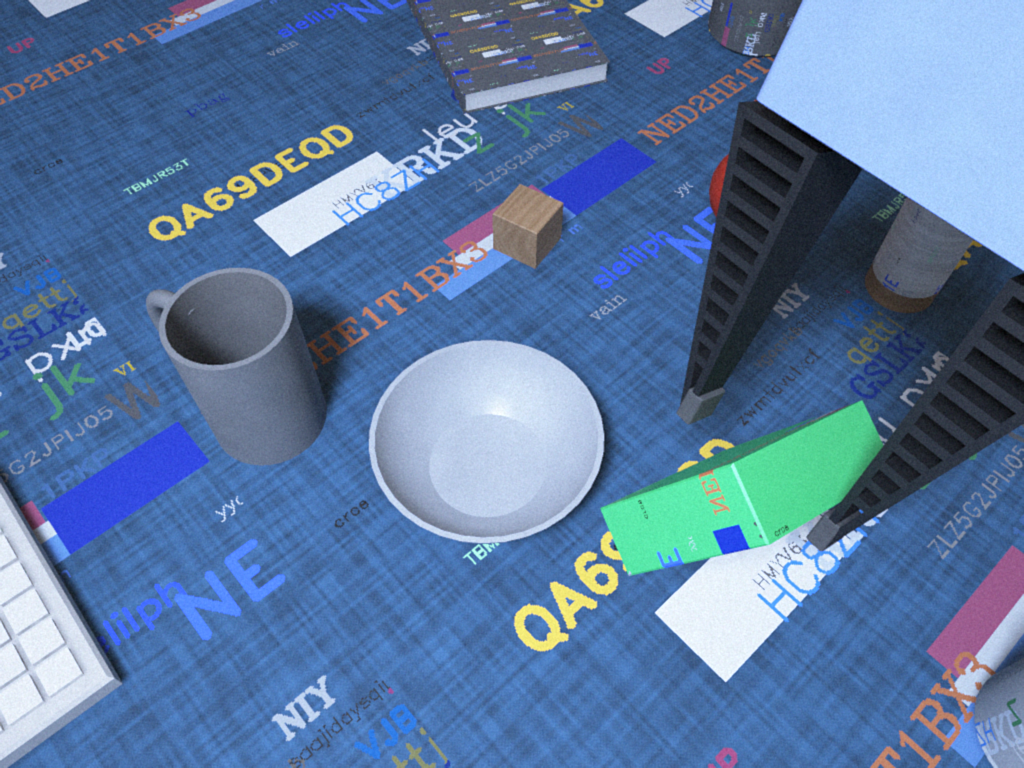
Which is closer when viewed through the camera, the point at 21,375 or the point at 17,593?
the point at 17,593

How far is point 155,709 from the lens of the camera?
39.3 centimetres

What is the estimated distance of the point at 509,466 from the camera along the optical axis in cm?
46.3

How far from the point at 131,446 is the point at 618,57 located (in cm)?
48.2

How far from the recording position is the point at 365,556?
43.7 centimetres

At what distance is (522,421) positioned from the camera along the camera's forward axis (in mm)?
479

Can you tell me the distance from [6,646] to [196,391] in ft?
0.490

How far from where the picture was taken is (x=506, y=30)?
675mm

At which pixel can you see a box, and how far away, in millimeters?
(744,493), 277 millimeters

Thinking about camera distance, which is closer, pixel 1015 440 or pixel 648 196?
pixel 1015 440

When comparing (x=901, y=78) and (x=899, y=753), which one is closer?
(x=901, y=78)

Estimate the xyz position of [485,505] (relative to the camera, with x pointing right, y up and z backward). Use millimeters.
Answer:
(-14, -66, -449)

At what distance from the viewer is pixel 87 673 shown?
0.389 metres

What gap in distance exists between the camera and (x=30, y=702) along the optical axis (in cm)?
37.8

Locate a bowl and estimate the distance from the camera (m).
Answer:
(486, 441), 0.472 m

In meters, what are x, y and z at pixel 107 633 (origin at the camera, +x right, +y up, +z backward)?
(-0.202, -0.125, -0.414)

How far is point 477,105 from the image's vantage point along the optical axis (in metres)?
0.643

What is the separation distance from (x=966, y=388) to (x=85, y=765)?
15.62 inches

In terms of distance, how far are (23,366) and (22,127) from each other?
23.7cm
